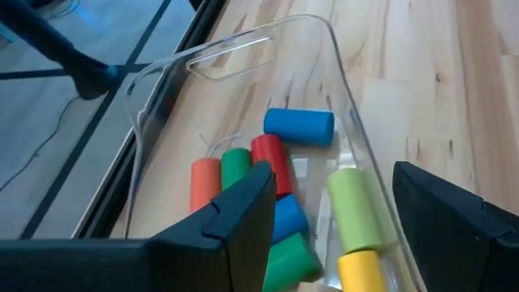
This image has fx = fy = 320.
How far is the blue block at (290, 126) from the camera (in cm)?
29.7
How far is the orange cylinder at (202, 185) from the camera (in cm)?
28.8
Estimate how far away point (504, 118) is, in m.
0.272
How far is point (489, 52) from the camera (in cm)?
31.4
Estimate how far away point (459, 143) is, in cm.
27.0
